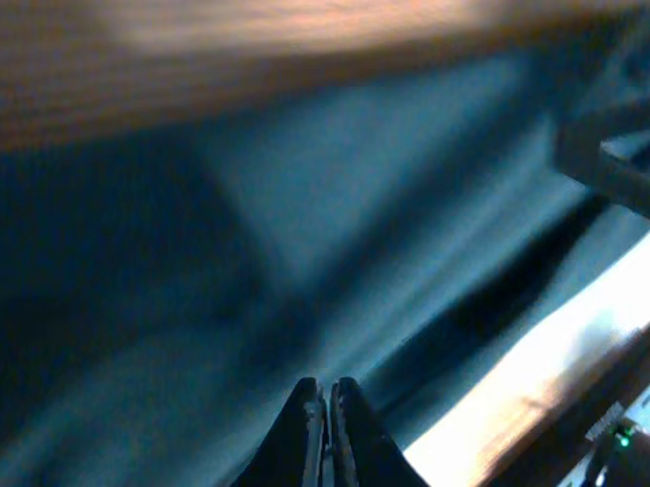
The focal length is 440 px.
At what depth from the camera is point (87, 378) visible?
0.112 meters

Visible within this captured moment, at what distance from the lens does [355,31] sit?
0.127 meters

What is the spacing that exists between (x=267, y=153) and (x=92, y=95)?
0.044 metres

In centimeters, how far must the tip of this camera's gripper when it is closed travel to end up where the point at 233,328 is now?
4.7

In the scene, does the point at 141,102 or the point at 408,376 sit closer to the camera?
the point at 141,102

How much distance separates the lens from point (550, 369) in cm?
28.4

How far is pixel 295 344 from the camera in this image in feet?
0.483

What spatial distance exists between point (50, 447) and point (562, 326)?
10.77 inches

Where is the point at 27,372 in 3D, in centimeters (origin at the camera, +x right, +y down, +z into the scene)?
(-7.1, 3.1, 10.4)

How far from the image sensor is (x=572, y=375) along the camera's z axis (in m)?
0.310

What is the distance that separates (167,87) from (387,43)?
6.8 cm

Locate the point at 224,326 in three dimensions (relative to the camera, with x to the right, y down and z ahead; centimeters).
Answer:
(-3.0, 2.5, 13.1)

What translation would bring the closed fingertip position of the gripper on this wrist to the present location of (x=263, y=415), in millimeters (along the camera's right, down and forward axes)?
(-20, 24, 52)

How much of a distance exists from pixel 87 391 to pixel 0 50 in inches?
3.17

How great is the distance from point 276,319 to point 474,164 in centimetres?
9.4

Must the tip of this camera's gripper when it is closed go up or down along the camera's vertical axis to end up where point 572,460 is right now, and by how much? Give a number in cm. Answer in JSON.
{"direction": "down", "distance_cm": 10.6}

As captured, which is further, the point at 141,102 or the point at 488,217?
the point at 488,217

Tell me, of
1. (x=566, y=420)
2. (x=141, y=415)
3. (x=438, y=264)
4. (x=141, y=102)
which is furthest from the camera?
(x=566, y=420)

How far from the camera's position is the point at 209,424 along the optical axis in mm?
137

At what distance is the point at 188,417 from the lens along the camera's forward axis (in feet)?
0.431

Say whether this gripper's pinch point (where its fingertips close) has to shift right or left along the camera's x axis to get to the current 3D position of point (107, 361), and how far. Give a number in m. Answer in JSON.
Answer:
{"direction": "left", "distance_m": 0.056}

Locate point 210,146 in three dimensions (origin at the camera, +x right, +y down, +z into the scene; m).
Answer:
(-0.029, -0.025, 0.113)

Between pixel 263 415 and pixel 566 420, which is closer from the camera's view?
pixel 263 415

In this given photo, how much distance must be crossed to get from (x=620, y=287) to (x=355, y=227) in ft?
0.861

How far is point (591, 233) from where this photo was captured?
23.4 centimetres

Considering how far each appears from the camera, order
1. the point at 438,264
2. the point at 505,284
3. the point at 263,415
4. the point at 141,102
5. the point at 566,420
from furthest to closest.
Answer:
the point at 566,420, the point at 505,284, the point at 438,264, the point at 263,415, the point at 141,102

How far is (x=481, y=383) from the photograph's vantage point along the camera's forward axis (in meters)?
0.234
